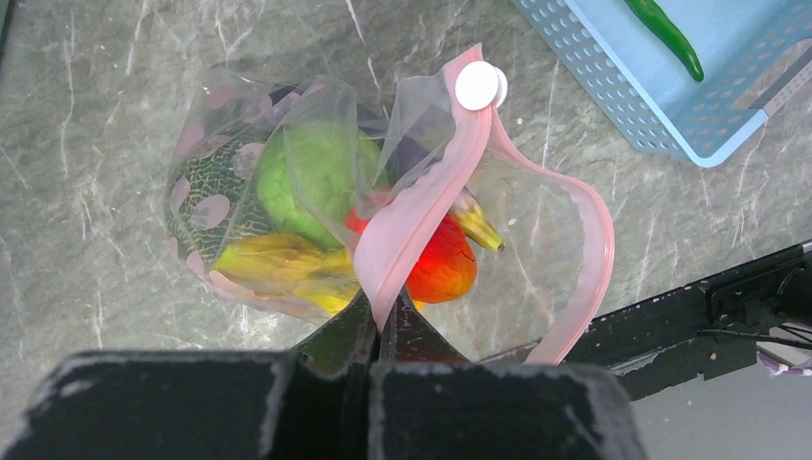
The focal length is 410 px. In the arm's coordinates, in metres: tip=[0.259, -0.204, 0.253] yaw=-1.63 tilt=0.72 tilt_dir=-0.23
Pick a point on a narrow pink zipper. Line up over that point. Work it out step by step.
Narrow pink zipper: pixel (422, 212)
Where the gripper would land: (361, 203)
Error right in the picture ≈ 0.007 m
Error up in the picture ≈ 0.027 m, ignoring height (the point only appears below the landing spot because of the viewpoint)
Picture right, in the arm's axes = (cos(yaw), sin(yaw)) = (cos(-1.63), sin(-1.63)) = (-0.059, -0.998)
Picture up, in the arm's axes = (-sin(yaw), cos(yaw)) = (0.998, -0.059)
Move = error right × picture right + error up × picture up = 0.007 × (-0.059, -0.998) + 0.027 × (0.998, -0.059) = (0.027, -0.009) m
Target = tip + move = (0.259, -0.204) + (0.027, -0.009) = (0.286, -0.213) m
Distance to move = √(0.027² + (-0.009)²) = 0.028 m
Already lined up (within 0.02 m)? 0.028 ≥ 0.02, so no
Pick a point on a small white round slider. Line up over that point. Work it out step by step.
Small white round slider: pixel (476, 86)
Where the gripper would land: (361, 203)
Error right in the picture ≈ 0.028 m
Error up in the picture ≈ 0.067 m
Picture right, in the arm's axes = (cos(yaw), sin(yaw)) = (cos(-1.63), sin(-1.63)) = (-0.059, -0.998)
Picture up, in the arm's axes = (-sin(yaw), cos(yaw)) = (0.998, -0.059)
Move = error right × picture right + error up × picture up = 0.028 × (-0.059, -0.998) + 0.067 × (0.998, -0.059) = (0.065, -0.032) m
Target = tip + move = (0.259, -0.204) + (0.065, -0.032) = (0.324, -0.236) m
Distance to move = √(0.065² + (-0.032)²) = 0.072 m
Already lined up (within 0.02 m)? 0.072 ≥ 0.02, so no
